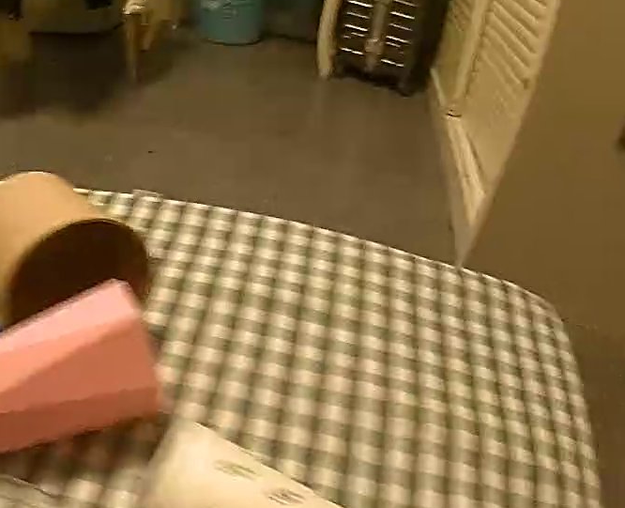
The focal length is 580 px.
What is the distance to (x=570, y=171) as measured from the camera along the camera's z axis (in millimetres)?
1071

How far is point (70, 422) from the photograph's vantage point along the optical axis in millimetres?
239

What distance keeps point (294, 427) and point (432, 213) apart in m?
1.306

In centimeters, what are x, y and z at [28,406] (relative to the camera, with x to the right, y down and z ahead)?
(-12.2, 6.3, 22.2)

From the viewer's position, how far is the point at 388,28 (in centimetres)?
204.8

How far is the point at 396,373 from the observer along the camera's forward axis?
1.102 feet

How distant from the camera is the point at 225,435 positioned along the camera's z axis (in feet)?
0.912

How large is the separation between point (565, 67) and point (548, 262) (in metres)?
0.430

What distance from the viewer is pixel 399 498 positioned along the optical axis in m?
0.269

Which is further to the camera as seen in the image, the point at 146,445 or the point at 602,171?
the point at 602,171

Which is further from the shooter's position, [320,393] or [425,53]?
[425,53]

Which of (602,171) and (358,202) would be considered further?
(358,202)

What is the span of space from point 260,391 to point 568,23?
93.0 cm

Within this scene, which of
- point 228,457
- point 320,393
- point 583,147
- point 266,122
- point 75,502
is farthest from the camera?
point 266,122

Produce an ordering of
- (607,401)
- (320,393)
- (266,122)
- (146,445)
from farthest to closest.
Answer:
(266,122)
(607,401)
(320,393)
(146,445)

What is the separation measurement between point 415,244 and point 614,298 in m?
0.500

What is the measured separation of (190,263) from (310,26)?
7.384 ft

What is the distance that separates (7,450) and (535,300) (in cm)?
37.6

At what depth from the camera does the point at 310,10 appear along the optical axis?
2.348 m

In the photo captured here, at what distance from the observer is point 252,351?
1.072 ft

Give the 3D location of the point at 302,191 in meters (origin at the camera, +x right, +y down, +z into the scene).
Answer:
(-0.021, -0.162, 1.495)

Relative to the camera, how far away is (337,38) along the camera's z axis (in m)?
2.125

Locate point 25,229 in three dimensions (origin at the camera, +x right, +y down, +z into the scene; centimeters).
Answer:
(-13.7, -1.7, 25.9)
